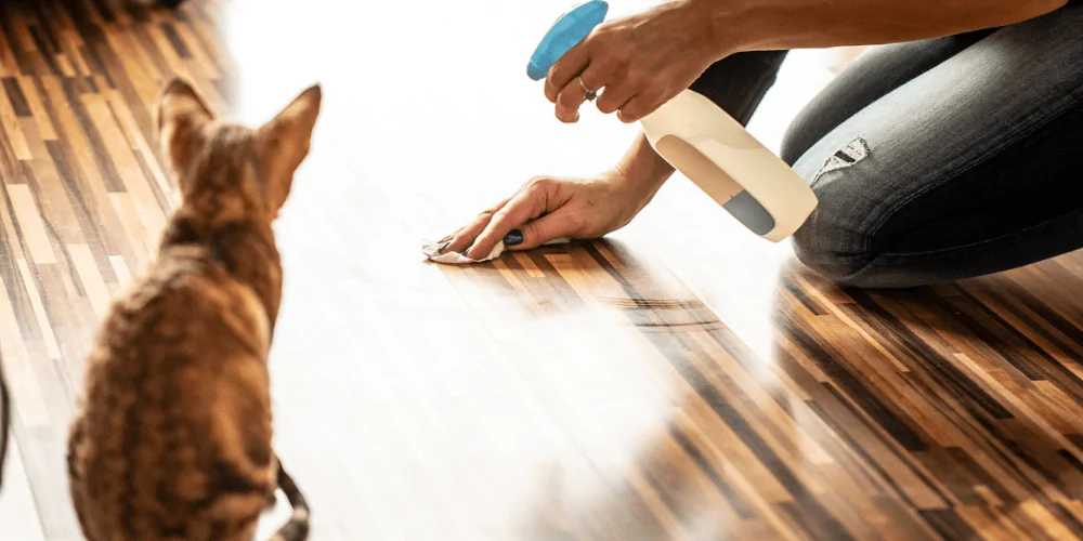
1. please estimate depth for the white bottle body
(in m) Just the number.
1.57
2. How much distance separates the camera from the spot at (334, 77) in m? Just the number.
2.04
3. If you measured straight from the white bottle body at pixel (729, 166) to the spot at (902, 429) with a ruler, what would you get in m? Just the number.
0.27
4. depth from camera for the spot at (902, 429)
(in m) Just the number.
1.47
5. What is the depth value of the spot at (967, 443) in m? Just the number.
1.46
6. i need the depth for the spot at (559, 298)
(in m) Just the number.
1.60
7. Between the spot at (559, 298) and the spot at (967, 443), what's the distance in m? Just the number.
0.38
